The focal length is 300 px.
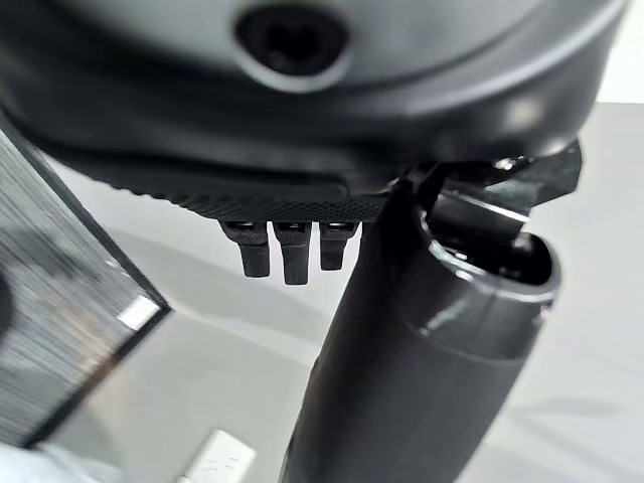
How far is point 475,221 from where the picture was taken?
67 mm

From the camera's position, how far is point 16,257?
0.687 m

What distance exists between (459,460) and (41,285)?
0.995 m

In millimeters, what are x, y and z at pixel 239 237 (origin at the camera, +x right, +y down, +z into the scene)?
(-42, -7, 133)

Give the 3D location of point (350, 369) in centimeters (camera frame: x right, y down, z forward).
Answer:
(0.3, 2.8, 7.2)

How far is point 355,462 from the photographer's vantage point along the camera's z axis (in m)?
0.074

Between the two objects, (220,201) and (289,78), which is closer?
(289,78)

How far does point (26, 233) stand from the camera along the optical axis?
69.2 cm

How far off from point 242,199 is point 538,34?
67 mm

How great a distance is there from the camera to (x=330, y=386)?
77 mm

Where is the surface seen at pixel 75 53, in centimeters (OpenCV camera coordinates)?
(-4.0, -3.0, 4.6)

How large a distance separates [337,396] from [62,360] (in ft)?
3.412

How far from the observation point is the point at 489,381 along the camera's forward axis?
60mm

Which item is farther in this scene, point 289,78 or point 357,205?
point 357,205

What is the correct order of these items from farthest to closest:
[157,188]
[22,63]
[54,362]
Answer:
1. [54,362]
2. [157,188]
3. [22,63]

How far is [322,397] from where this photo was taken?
3.10 inches

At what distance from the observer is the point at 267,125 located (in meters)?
0.054

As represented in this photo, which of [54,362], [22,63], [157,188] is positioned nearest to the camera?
[22,63]

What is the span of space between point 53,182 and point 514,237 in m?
0.967

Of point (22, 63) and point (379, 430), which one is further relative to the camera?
point (379, 430)

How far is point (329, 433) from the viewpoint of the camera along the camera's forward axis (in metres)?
0.076

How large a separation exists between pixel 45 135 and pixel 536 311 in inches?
3.78

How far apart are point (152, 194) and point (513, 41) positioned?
7.7cm
